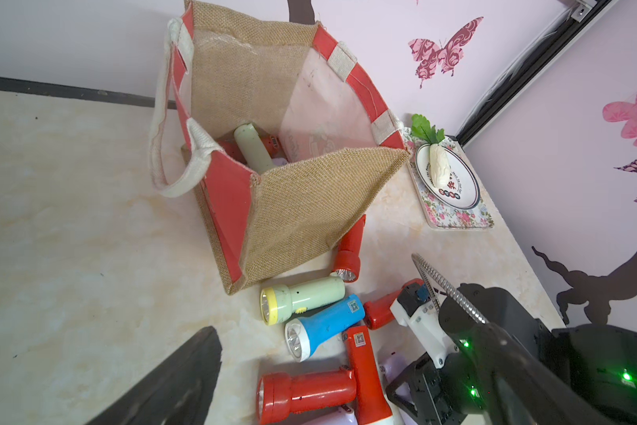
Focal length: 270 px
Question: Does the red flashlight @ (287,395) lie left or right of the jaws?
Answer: left

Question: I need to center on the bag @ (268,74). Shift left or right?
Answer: left

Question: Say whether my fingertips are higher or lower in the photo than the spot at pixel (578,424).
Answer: higher

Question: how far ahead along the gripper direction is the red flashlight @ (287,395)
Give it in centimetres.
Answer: 10.9

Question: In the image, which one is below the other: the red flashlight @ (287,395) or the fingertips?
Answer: the red flashlight @ (287,395)

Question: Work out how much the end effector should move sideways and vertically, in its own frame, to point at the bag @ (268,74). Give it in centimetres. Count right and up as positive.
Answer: (-10.9, 5.8)

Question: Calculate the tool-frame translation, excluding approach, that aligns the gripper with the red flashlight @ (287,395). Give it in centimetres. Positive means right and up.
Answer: (-6.5, -23.9)

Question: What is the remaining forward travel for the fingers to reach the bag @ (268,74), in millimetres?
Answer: 352

